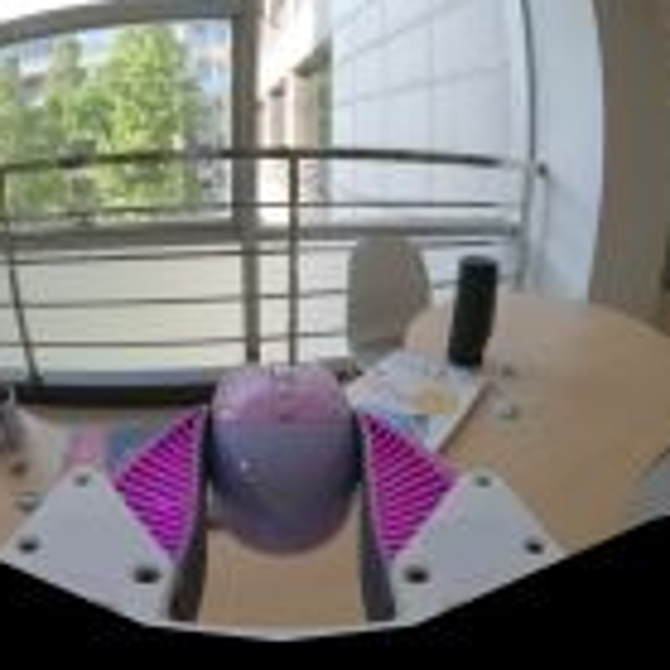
I need to know if point column 363, row 368 is closer than 70 centimetres to the camera.
no
Would you say point column 7, row 190 or point column 590, row 286 is farther from the camera?
point column 590, row 286
What distance separates point column 614, row 151 from the camera, in centimeters? Round it. Spell it out.
one hundred fifty-four centimetres
dist point column 614, row 151 to point column 7, row 190, in centimeters? Round it. Spell it out.
two hundred eighty-one centimetres
Compute the depth of point column 503, row 204 in camera coordinates. Measure in centimeters. Round it. Spell it out.
two hundred eleven centimetres
For this image, determine the depth of point column 518, row 359. Measure in centimeters. Round it. Spell it out.
eighty-six centimetres
Let me check the distance from point column 503, row 204 to point column 590, row 286. Measure in centimeters. Round it. Spell it out.
sixty-seven centimetres
